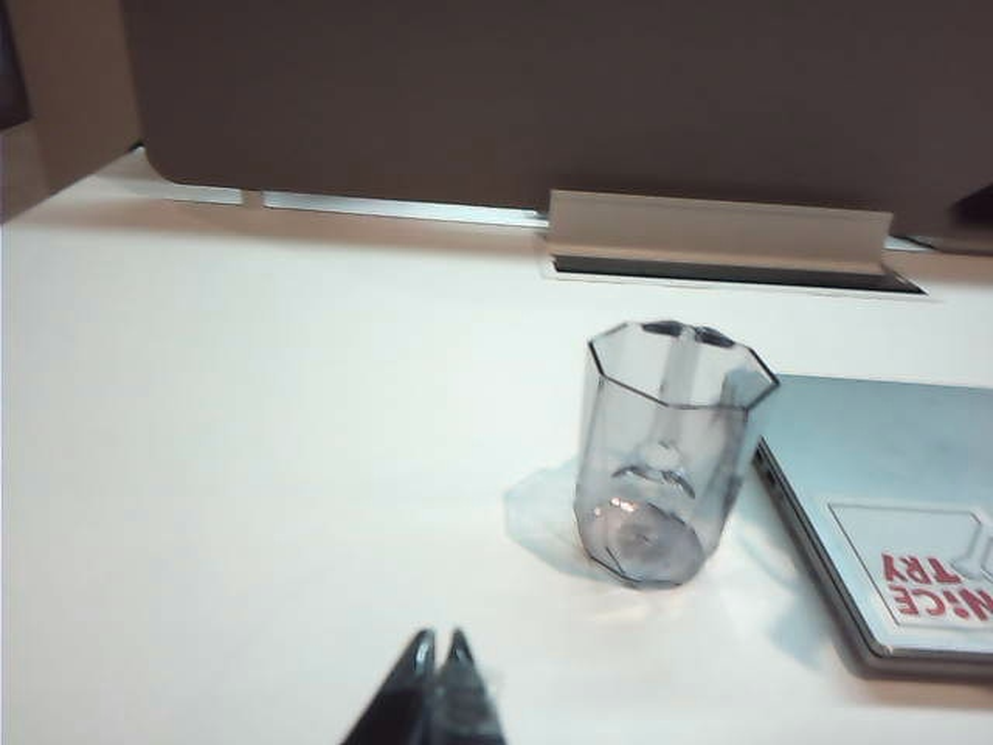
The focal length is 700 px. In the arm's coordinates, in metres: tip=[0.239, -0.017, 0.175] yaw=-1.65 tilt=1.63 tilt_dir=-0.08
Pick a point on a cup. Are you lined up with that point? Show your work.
Cup: pixel (671, 450)
Going straight down, the gripper lands: below the picture
Offset right in the picture: about 0.077 m
Offset up in the picture: about 0.177 m
Picture right, in the arm's axes = (cos(yaw), sin(yaw)) = (cos(-1.65), sin(-1.65)) = (-0.079, -0.997)
Picture up, in the arm's axes = (-sin(yaw), cos(yaw)) = (0.997, -0.079)
Move = offset right * picture right + offset up * picture up = 0.077 * (-0.079, -0.997) + 0.177 * (0.997, -0.079) = (0.170, -0.091) m
Target = tip + move = (0.239, -0.017) + (0.170, -0.091) = (0.409, -0.108) m
Length of the move = sqrt(0.170^2 + (-0.091)^2) = 0.193 m
Lined up (within 0.02 m)? 0.193 >= 0.02, so no
